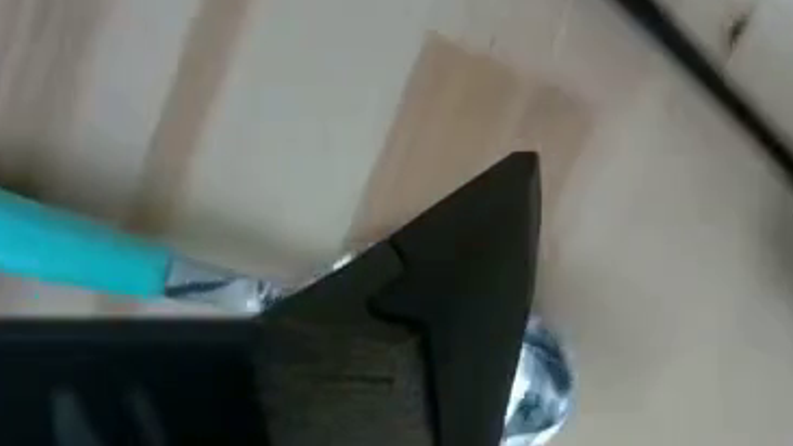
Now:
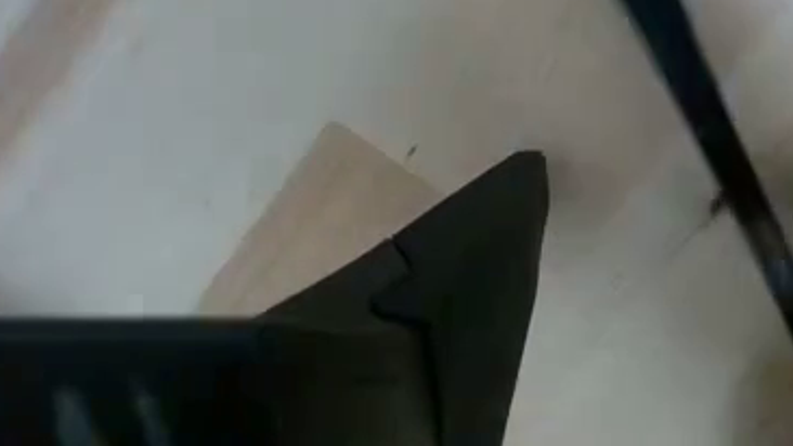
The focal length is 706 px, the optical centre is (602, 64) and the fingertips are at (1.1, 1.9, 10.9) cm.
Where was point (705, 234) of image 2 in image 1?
[730, 57]
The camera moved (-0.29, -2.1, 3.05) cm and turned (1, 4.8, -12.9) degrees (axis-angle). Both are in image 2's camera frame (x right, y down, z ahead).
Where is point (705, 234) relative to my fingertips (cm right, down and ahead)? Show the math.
Same point in image 1: (730, 57)
Lens distortion: small
Without the rotation = (730, 57) rotated by (-1, -4.8, 12.9) degrees = (667, 91)
Shift in y = 91 - 234 = -143 px
Pixels from centre = 91 - 64 = 27 px
Depth = (focal length * move down - pixels from centre * move ahead) / shift = (706 * (-2.1) - 27 * 3.05) / (-143) = (-1482.6 - 82.35) / (-143) = -1564.95 / (-143) = 10.9 cm
Right of the camera = (x - centre x) * depth / focal length = (705 - 602) * 10.9 / 706 = 1.6 cm
Down from the camera = (y - centre y) * depth / focal length = (234 - 64) * 10.9 / 706 = 2.6 cm
Offset = (right, down, depth) - fingertips = (1.6, 2.6, 10.9) - (1.1, 1.9, 10.9) = (0.5, 0.7, 0.0) cm
Between the fingers? yes
